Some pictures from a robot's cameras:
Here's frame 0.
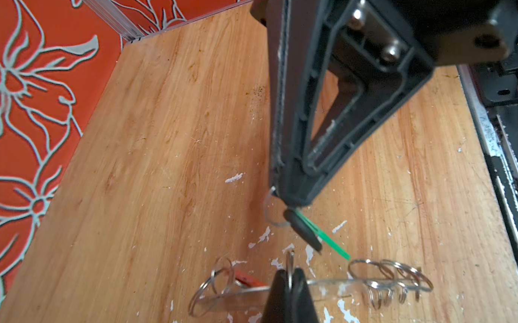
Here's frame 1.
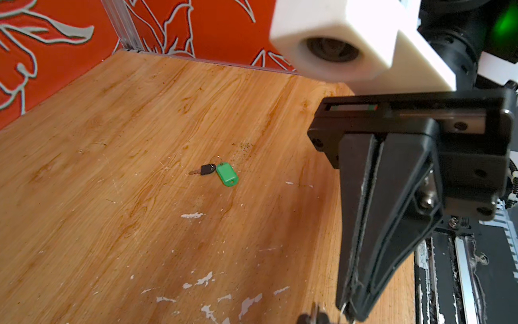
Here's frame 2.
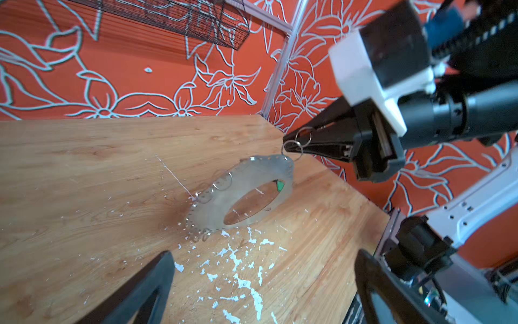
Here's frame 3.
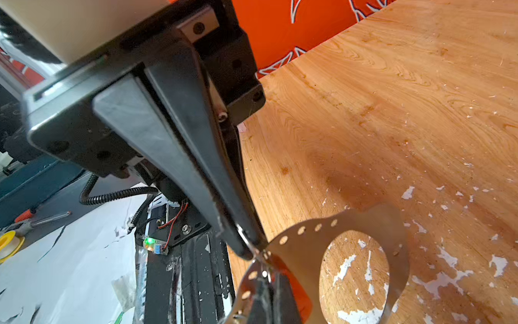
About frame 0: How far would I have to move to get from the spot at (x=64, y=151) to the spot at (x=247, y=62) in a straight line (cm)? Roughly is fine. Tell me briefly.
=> I'd say 46 cm.
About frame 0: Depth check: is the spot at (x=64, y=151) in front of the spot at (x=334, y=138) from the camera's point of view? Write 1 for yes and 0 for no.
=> 0
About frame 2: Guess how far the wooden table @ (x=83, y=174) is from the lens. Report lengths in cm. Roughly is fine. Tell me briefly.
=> 37 cm, roughly.
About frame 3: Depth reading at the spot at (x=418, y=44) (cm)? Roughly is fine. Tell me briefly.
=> Its depth is about 48 cm.
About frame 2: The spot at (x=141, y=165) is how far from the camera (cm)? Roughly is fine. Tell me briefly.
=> 44 cm.
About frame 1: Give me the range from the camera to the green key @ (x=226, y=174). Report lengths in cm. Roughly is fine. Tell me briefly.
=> Roughly 43 cm.
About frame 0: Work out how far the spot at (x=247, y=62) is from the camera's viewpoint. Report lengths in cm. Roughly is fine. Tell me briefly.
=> About 45 cm from the camera.
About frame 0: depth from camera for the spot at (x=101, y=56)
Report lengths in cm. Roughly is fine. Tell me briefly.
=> Around 69 cm.
